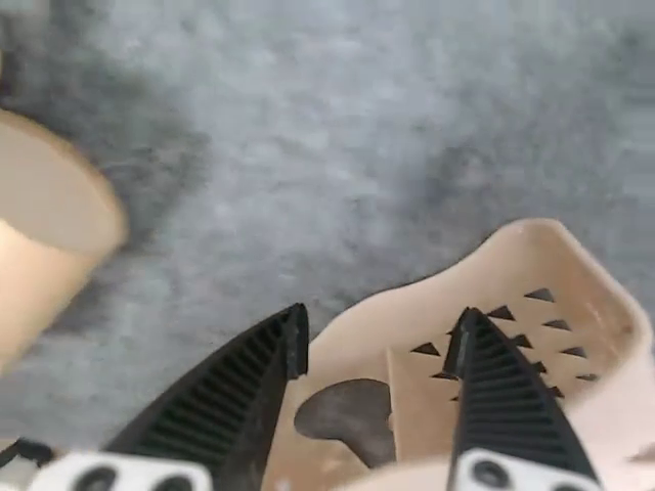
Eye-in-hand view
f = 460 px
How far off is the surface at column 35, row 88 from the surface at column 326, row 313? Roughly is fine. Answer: Somewhere around 125 mm.
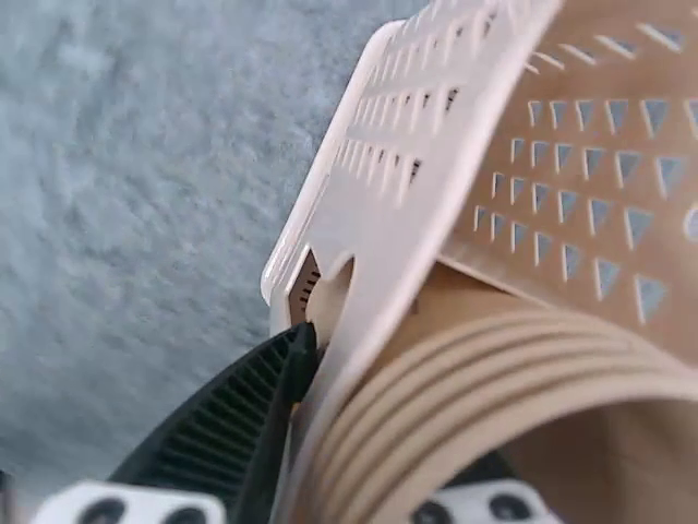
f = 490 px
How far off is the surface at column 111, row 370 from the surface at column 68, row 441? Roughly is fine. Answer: Somewhere around 45 mm.
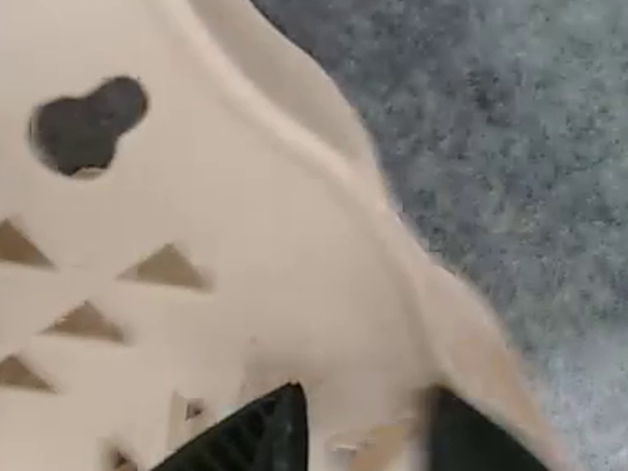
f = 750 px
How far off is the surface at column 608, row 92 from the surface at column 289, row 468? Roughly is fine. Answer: Somewhere around 118 mm.
